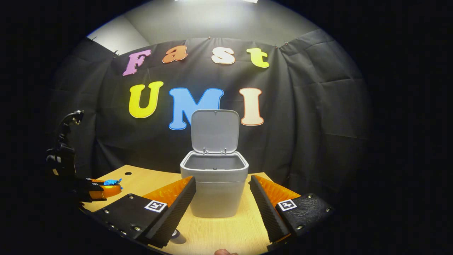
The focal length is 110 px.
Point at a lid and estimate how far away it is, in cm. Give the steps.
Position in the image: (214, 128)
Edges: (191, 131), (238, 131)
Apparent size = 238 − 191 = 47 px
Actual size ≈ 19.7 cm
Depth = focal length × actual size ÷ apparent size = 110 × 19.7 ÷ 47 = 46.1 cm
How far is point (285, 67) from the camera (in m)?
0.754
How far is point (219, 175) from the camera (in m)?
0.281
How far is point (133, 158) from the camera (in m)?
0.633
